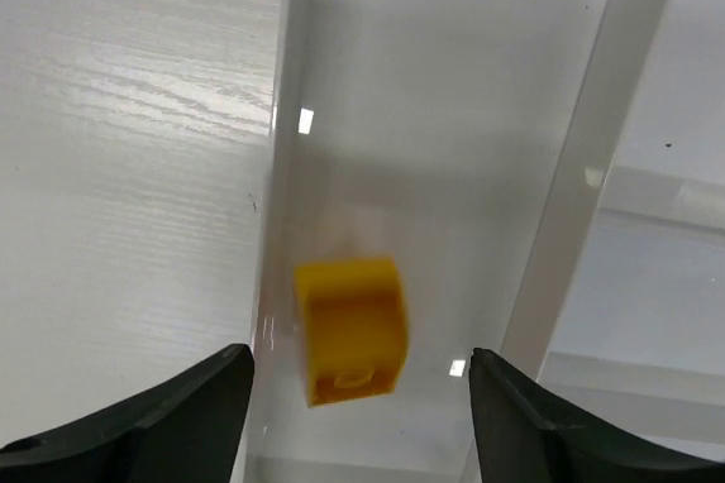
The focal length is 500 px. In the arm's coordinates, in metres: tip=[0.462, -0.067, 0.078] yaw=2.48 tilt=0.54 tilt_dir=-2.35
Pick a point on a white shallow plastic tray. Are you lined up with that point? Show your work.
White shallow plastic tray: pixel (438, 144)
Where the gripper would land: (352, 334)
Error right in the image ≈ 0.032 m
Error up in the image ≈ 0.059 m
Image right, in the arm's axes = (cos(yaw), sin(yaw)) = (cos(2.48), sin(2.48)) = (-0.789, 0.614)
Image up, in the arm's axes = (-sin(yaw), cos(yaw)) = (-0.614, -0.789)
Move = error right × image right + error up × image up = 0.032 × (-0.789, 0.614) + 0.059 × (-0.614, -0.789) = (-0.061, -0.027) m
Goal = tip + move = (0.462, -0.067) + (-0.061, -0.027) = (0.401, -0.094) m
Length of the move = √((-0.061)² + (-0.027)²) = 0.067 m
Lined up (within 0.02 m)? 0.067 ≥ 0.02, so no
